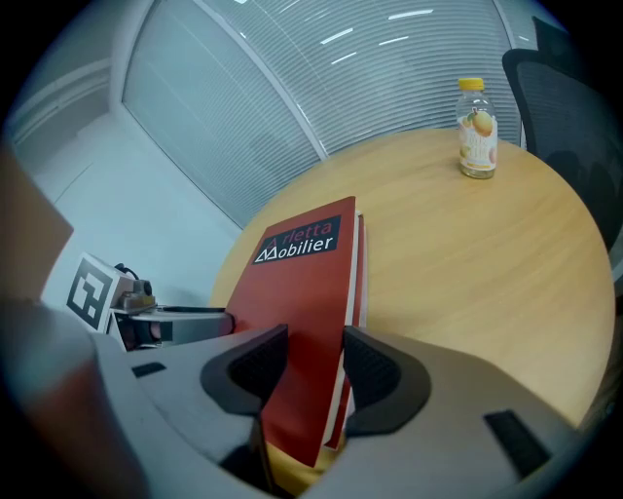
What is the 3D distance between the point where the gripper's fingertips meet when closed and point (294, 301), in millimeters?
24

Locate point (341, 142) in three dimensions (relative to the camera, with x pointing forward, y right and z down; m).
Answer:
(0.634, 0.140, -0.539)

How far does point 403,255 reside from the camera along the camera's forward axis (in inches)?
6.89

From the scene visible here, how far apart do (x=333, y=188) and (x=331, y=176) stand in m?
0.104

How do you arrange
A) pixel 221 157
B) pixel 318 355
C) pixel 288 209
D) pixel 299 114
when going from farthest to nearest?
1. pixel 221 157
2. pixel 299 114
3. pixel 288 209
4. pixel 318 355

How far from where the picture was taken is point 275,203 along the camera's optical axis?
627 mm

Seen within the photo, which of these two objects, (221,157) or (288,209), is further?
(221,157)

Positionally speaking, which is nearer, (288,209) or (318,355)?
(318,355)

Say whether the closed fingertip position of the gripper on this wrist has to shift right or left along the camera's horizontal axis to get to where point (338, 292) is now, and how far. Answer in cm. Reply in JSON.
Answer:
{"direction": "right", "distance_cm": 2.7}

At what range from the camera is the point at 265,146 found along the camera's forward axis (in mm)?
716

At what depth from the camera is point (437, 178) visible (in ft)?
0.711

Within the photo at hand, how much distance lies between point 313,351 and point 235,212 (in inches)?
55.50

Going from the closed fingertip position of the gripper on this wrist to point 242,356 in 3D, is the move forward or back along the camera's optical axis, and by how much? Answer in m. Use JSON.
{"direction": "back", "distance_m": 0.049}

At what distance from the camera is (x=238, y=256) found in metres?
0.476

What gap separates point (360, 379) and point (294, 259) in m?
0.117

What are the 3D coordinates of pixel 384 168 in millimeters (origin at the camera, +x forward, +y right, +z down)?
(339, 189, -218)

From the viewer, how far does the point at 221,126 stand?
2.058 feet

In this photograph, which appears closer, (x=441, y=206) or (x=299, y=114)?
(x=441, y=206)

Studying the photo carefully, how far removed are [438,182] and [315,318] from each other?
12.25 inches

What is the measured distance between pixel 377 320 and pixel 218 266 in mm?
1433

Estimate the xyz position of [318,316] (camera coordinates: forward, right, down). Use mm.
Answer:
(113, 5, 54)

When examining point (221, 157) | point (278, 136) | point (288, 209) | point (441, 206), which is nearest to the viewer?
point (441, 206)

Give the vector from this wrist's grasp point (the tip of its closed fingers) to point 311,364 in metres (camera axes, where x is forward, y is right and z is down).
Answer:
(-0.005, 0.006, 0.040)

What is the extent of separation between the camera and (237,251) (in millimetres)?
515

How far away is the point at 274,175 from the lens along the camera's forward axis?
864 mm

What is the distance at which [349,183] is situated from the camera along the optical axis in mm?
375

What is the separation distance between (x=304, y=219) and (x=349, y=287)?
4.00 inches
